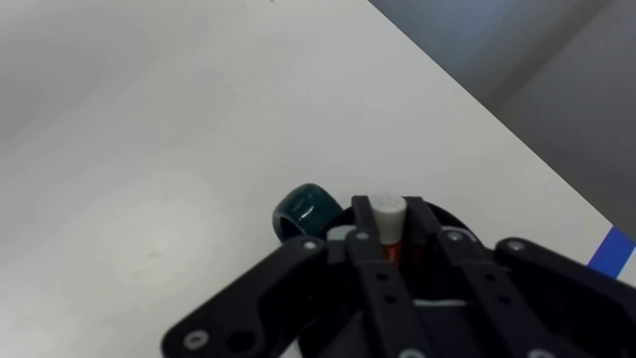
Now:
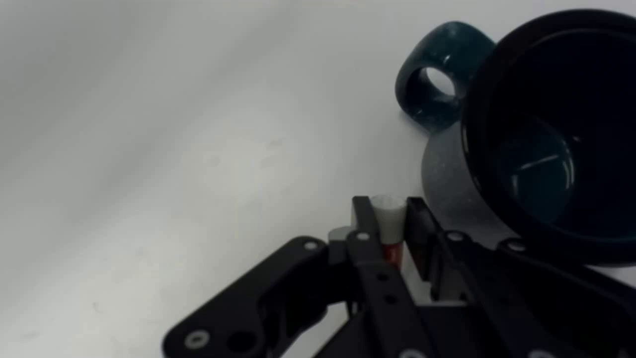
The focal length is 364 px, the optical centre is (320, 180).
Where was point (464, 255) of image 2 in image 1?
on the gripper
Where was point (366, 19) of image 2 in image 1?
[266, 152]
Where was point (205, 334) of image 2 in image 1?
on the gripper
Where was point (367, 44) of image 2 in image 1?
[263, 174]
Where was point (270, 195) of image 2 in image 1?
[135, 308]
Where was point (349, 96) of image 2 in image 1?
[237, 218]
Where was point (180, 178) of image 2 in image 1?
[43, 278]
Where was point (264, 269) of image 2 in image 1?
on the gripper
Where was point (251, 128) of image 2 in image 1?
[134, 235]
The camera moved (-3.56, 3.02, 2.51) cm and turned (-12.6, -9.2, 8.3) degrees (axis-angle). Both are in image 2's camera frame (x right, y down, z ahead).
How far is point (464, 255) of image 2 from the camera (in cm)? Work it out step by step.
Same point in image 1: it moves with the camera, so can't triangulate
Depth by eye ≈ 11.5 cm
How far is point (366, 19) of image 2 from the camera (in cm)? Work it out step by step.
Same point in image 1: (266, 152)
Lens distortion: small
Corrected for the turn = (266, 152) rotated by (12.6, 9.2, -8.3) degrees = (314, 74)
Shift in y = 74 - 19 = 55 px
Pixels from centre = 74 - 180 = -106 px
Depth = (focal length × move down - pixels from centre × move ahead) / shift = (364 × 3.02 - (-106) × 2.51) / 55 = (1099.28 - (-266.06)) / 55 = 1365.34 / 55 = 24.8 cm
